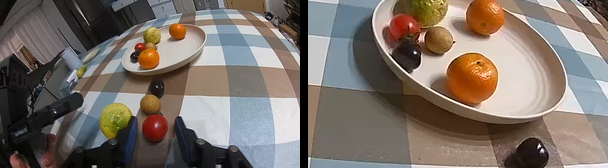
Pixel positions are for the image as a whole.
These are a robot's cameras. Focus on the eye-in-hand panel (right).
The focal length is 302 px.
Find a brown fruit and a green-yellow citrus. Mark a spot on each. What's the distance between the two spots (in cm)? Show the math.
Brown fruit: pixel (438, 39), depth ≈ 30.8 cm
Green-yellow citrus: pixel (426, 4), depth ≈ 32.0 cm
Offset in the image plane ≈ 4.5 cm
Depth offset = 32.0 - 30.8 = 1.2 cm
Total distance = √(offset in the image plane² + depth offset²) = √(4.5² + 1.2²) = 4.7 cm
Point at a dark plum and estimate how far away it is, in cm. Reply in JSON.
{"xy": [408, 55], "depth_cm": 27.8}
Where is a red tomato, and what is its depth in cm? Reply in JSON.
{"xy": [404, 27], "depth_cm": 30.0}
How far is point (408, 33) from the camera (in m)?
0.300
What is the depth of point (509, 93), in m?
0.307
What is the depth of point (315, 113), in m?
0.230
